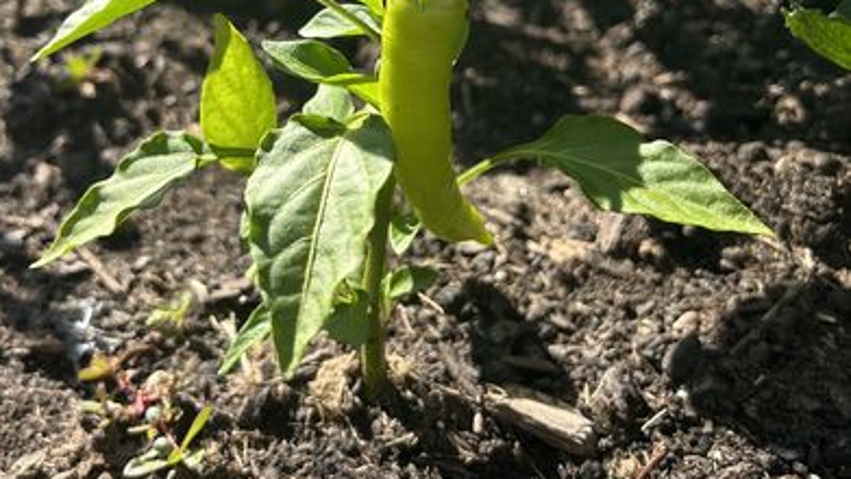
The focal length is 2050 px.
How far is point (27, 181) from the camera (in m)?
0.877
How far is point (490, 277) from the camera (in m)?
0.778
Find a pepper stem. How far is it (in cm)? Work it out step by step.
Pixel: (377, 301)
Endpoints: (371, 401), (381, 192)
Apparent size = √((381 − 371)² + (401 − 192)²) = 209 px
Actual size ≈ 7.3 cm
Distance from the camera = focal length × actual size ÷ apparent size = 2050 × 7.3 ÷ 209 = 71.6 cm
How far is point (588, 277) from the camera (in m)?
0.774
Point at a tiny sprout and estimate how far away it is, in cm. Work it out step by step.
Pixel: (168, 445)
Endpoints: (125, 477), (207, 406)
Apparent size = √((207 − 125)² + (477 − 406)²) = 108 px
Actual size ≈ 3.8 cm
Distance from the camera = focal length × actual size ÷ apparent size = 2050 × 3.8 ÷ 108 = 72.1 cm
